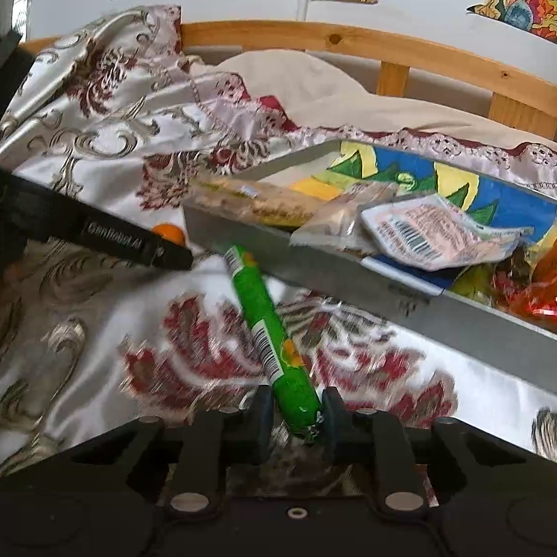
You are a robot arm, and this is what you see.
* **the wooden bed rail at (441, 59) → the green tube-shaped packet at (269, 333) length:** 54.3 cm
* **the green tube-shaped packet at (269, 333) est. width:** 1.7 cm
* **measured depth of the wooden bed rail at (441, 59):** 44.6 cm
